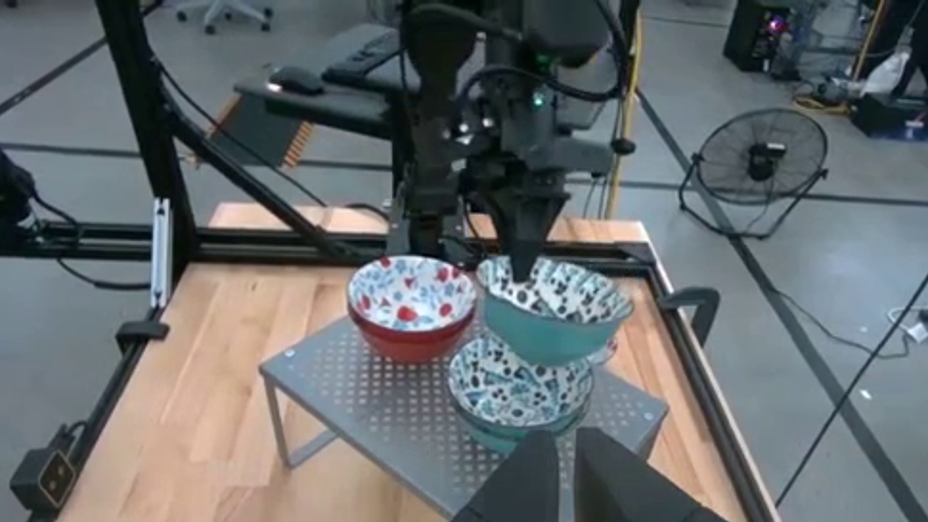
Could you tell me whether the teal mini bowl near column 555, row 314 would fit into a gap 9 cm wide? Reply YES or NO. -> NO.
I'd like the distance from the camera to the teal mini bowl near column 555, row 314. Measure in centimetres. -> 50.2 cm.
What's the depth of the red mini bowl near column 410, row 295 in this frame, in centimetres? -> 59.0 cm.
